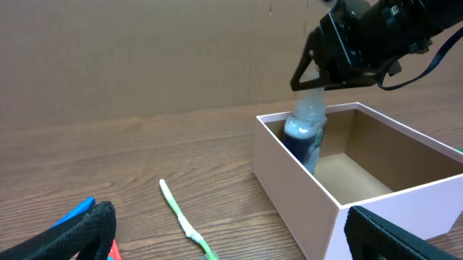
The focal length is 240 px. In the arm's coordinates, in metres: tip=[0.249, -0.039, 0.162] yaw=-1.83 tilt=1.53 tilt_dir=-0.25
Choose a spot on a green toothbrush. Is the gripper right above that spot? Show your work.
Green toothbrush: pixel (192, 234)
Going straight down, the gripper lands: below the image
Error right in the image ≈ -0.047 m
Error up in the image ≈ 0.117 m
Image right, in the arm's axes = (cos(yaw), sin(yaw)) = (cos(-1.83), sin(-1.83)) = (-0.256, -0.967)
Image up, in the arm's axes = (-sin(yaw), cos(yaw)) = (0.967, -0.256)
Move = error right * image right + error up * image up = -0.047 * (-0.256, -0.967) + 0.117 * (0.967, -0.256) = (0.125, 0.015) m
New position = tip + move = (0.249, -0.039) + (0.125, 0.015) = (0.374, -0.024) m
Distance to move = sqrt(0.125^2 + 0.015^2) = 0.126 m
Lined up (within 0.02 m)? 0.126 >= 0.02, so no
